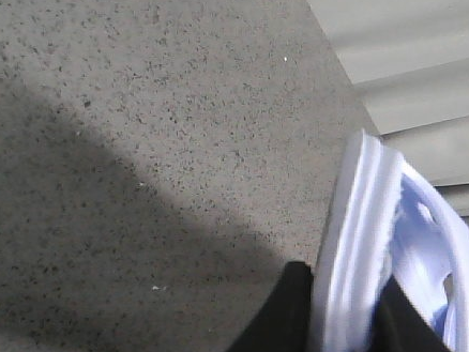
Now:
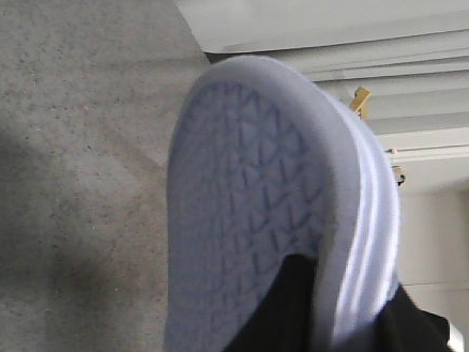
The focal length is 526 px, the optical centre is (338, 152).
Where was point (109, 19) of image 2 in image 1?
[340, 166]
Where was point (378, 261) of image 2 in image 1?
moved
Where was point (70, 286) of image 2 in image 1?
out of view
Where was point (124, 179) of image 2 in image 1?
hidden
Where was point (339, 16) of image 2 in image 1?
out of view
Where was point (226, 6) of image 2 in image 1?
[433, 146]
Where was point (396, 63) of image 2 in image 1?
out of view
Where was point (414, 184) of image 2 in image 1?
out of view
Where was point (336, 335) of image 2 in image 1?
moved
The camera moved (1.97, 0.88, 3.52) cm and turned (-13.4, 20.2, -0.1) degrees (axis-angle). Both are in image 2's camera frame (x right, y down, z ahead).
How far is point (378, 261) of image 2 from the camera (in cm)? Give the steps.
In image 1: it moved, so can't triangulate
Estimated depth ≈ 9.3 cm
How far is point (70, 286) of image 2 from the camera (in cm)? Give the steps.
In image 1: out of view, so can't triangulate
Estimated depth ≈ 42.9 cm
